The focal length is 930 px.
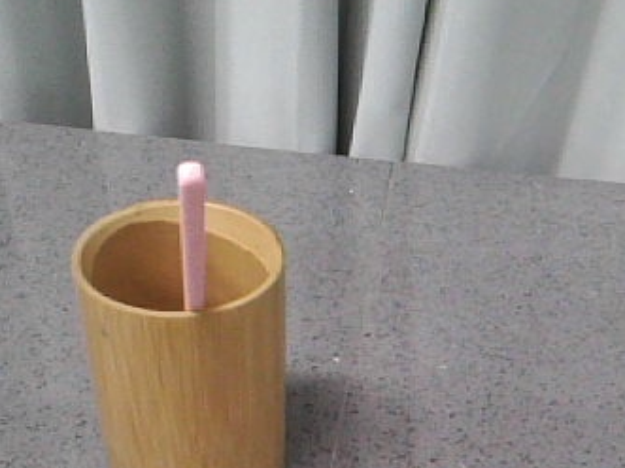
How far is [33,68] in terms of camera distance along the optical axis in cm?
73.7

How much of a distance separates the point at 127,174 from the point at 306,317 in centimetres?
20.5

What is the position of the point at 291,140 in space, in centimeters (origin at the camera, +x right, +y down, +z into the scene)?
(-1.6, -7.1, 71.3)

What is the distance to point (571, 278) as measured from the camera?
579mm

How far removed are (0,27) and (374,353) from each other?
39.4 centimetres

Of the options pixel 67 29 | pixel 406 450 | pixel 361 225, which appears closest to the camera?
pixel 406 450

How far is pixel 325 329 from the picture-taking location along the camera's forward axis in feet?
1.75

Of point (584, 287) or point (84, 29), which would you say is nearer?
point (584, 287)

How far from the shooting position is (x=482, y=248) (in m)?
0.60

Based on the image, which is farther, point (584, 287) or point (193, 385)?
point (584, 287)

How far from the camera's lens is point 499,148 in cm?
70.5

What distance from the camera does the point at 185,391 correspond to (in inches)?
13.61

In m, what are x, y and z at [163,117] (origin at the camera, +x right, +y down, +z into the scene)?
(-0.115, -0.090, 0.736)

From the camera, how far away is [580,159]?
0.72 m

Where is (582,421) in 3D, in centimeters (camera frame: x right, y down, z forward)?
(14.0, 9.7, 47.2)

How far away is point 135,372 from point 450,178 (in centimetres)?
38.8

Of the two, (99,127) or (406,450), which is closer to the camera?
(406,450)

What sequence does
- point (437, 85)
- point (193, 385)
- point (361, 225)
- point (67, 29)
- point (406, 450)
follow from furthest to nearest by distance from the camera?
point (67, 29)
point (437, 85)
point (361, 225)
point (406, 450)
point (193, 385)

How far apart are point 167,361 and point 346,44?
15.80 inches

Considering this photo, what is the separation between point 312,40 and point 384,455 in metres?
0.33

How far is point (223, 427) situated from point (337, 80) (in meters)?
0.39

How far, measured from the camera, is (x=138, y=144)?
710mm

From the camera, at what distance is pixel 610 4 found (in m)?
0.66
